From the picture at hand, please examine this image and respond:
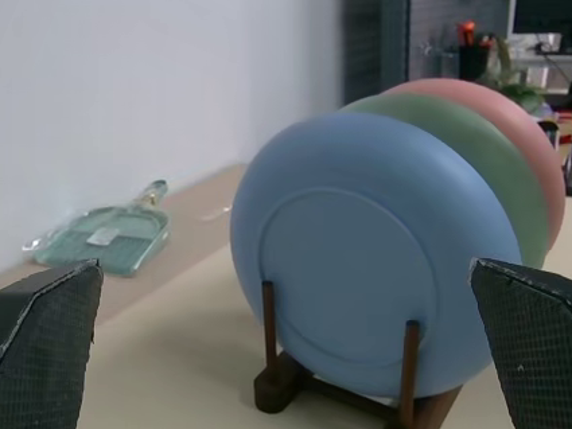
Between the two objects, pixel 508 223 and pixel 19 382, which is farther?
pixel 508 223

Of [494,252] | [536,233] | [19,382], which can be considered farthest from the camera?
[536,233]

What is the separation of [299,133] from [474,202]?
101mm

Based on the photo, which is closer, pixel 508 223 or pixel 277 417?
pixel 508 223

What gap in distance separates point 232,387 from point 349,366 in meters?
0.098

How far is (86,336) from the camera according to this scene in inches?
3.46

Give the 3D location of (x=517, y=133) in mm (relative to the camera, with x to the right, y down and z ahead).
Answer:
(160, -56, 387)

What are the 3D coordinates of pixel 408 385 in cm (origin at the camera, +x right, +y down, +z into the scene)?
(6.9, 9.7, 30.4)

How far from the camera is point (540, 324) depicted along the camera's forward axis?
8.1cm

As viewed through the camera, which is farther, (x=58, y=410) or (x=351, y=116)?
(x=351, y=116)

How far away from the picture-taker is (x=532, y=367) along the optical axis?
83 mm

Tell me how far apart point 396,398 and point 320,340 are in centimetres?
5.7

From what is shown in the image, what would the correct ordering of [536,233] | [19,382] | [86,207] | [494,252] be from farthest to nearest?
[86,207], [536,233], [494,252], [19,382]

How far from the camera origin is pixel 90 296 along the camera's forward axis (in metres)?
0.090

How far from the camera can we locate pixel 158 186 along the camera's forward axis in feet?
2.368

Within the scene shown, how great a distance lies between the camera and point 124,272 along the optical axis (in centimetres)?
56.4

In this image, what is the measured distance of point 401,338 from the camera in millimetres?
303

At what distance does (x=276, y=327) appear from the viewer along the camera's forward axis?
0.354 metres

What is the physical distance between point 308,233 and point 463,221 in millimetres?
87

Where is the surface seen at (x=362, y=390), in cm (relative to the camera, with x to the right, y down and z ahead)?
(4.8, 11.3, 33.9)

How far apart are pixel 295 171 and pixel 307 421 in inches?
6.63

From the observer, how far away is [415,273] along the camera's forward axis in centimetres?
28.3
